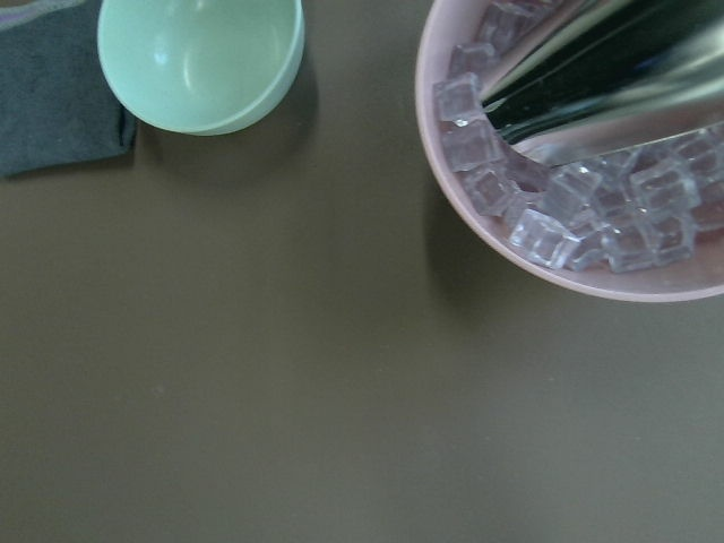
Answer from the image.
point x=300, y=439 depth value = 14.1 inches
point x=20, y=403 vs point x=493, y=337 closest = point x=493, y=337
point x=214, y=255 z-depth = 14.8 inches
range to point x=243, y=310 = 14.6 inches
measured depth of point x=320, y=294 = 14.2 inches
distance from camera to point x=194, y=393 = 14.7 inches
